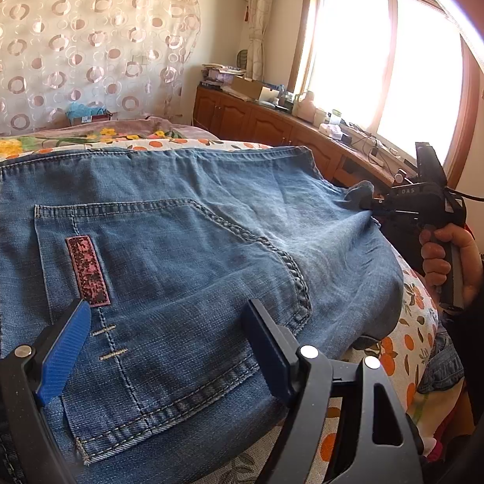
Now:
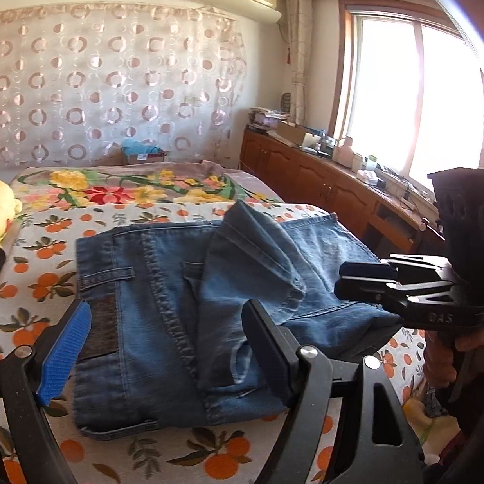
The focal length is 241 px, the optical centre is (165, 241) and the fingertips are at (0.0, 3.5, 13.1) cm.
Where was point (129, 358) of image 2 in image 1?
out of view
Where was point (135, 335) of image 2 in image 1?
out of view
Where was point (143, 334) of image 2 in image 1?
out of view
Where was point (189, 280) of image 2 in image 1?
[38, 234]
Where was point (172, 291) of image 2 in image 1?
[8, 255]
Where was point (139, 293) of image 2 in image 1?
out of view
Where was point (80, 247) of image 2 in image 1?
out of view
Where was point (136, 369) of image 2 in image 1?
out of view
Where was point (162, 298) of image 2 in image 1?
out of view
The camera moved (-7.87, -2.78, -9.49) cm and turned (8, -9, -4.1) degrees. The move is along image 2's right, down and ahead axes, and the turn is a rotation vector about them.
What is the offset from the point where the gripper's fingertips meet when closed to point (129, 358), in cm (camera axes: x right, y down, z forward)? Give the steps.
Match in image 1: out of view, so can't triangulate
Estimated depth ≈ 16.2 cm
Right of the camera ≈ -2.6 cm
Down from the camera ≈ 8.6 cm
Offset = (right, down, depth) − fingertips = (-2.6, 8.6, 16.2) − (0.0, 3.5, 13.1) = (-2.6, 5.1, 3.1) cm
Between the fingers? no
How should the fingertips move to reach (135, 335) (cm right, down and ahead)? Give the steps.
Match in image 1: out of view, so can't triangulate
Estimated depth ≈ 18.0 cm
Right of the camera ≈ -2.4 cm
Down from the camera ≈ 7.4 cm
Offset = (right, down, depth) − fingertips = (-2.4, 7.4, 18.0) − (0.0, 3.5, 13.1) = (-2.4, 3.9, 4.9) cm
Between the fingers? no
